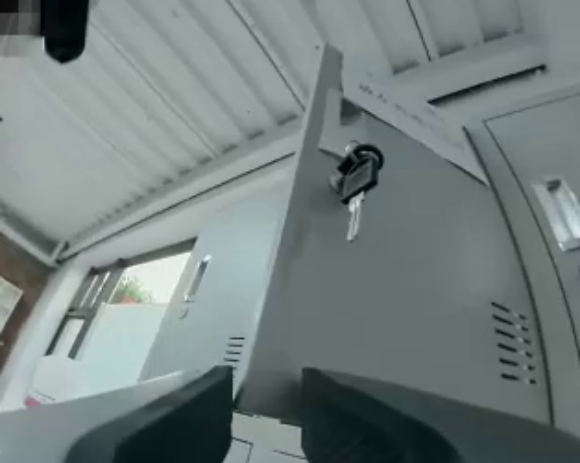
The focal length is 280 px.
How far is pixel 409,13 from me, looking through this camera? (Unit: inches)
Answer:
43.3 in
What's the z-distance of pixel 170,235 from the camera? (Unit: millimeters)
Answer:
2372 mm
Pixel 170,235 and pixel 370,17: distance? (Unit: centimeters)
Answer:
219.7 cm
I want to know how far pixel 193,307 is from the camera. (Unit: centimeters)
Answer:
49.1 cm
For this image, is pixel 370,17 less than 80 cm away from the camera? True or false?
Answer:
false
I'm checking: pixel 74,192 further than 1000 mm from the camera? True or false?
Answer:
true
